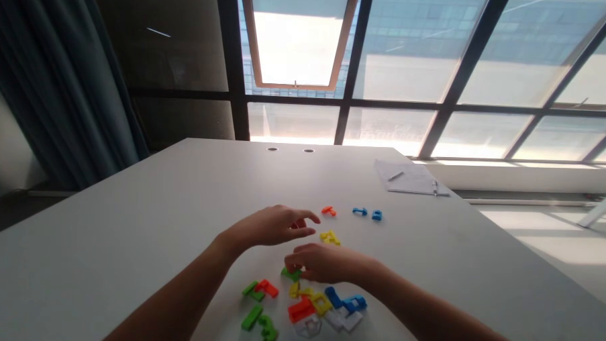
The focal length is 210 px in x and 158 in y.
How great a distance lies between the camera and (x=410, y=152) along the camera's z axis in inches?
73.52

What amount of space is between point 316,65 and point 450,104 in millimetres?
1152

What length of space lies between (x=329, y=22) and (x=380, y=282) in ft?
6.609

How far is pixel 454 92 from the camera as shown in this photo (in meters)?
1.553

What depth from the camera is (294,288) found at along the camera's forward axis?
375 millimetres

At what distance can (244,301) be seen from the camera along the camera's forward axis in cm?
35.8

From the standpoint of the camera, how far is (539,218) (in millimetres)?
1817

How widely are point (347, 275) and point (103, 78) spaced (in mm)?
1921

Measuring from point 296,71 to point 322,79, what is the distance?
256 mm

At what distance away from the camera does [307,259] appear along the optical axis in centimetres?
35.2

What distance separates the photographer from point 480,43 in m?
1.313

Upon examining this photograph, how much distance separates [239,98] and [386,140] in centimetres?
127.2

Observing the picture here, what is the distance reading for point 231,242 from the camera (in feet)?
0.960

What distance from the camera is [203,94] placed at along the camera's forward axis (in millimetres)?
1705

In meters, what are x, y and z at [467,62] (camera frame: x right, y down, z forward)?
(1.118, -0.983, 1.389)

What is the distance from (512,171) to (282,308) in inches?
94.88

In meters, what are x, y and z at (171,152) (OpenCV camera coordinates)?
(-0.573, -0.106, 0.911)

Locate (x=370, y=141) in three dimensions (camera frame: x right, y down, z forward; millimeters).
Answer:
(563, -325, 1752)
